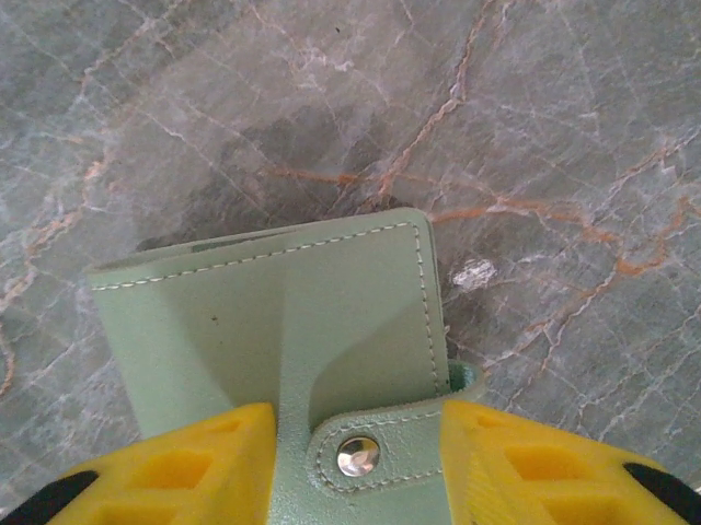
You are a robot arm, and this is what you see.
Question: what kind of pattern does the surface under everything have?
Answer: marble-like veins

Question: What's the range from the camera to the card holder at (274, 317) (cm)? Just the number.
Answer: 8.9

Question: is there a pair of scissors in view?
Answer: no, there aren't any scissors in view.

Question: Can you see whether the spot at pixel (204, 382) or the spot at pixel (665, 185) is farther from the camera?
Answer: spot at pixel (665, 185)

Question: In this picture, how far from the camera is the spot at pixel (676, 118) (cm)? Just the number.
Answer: 10.7

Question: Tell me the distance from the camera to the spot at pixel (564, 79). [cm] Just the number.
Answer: 10.2

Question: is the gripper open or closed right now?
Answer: it's open

